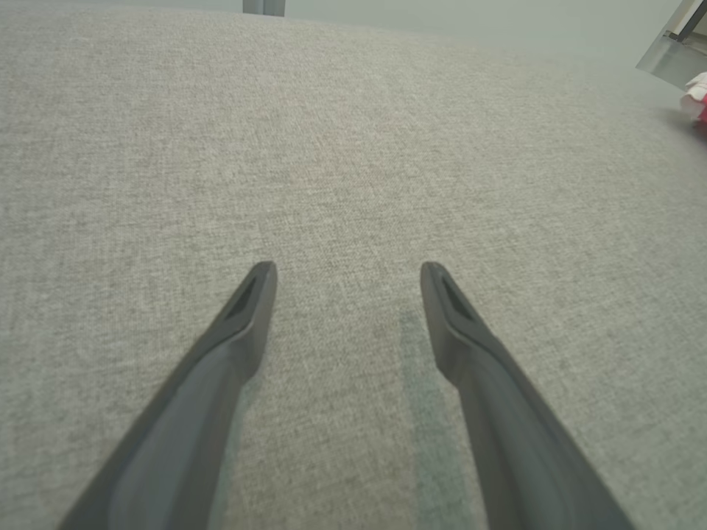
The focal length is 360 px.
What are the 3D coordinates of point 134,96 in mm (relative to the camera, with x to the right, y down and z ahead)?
(-101, -79, 156)

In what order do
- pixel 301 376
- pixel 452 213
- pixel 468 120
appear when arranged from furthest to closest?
1. pixel 468 120
2. pixel 452 213
3. pixel 301 376

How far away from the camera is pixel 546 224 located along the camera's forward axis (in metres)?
0.161

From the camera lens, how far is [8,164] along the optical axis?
11.7 centimetres

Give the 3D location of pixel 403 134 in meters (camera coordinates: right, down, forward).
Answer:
(0.026, -0.067, 0.181)

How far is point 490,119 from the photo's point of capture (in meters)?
0.213

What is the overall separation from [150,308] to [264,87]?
0.138m

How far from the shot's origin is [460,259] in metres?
0.137

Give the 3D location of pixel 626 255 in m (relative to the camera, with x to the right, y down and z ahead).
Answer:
(0.123, -0.005, 0.162)

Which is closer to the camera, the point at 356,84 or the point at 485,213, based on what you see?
the point at 485,213

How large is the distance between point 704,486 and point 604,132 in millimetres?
218

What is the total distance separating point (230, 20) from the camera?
245mm

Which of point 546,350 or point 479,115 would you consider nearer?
point 546,350

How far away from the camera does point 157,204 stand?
0.120 meters

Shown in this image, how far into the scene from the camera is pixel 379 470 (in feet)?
0.297

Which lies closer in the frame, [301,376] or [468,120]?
[301,376]

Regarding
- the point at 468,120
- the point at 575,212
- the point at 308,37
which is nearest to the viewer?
the point at 575,212

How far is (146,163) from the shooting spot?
5.17 inches

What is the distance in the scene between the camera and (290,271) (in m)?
0.117

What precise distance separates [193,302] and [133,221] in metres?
0.038

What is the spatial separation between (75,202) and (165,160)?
35mm

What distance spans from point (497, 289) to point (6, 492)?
0.146m

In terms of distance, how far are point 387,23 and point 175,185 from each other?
0.677m
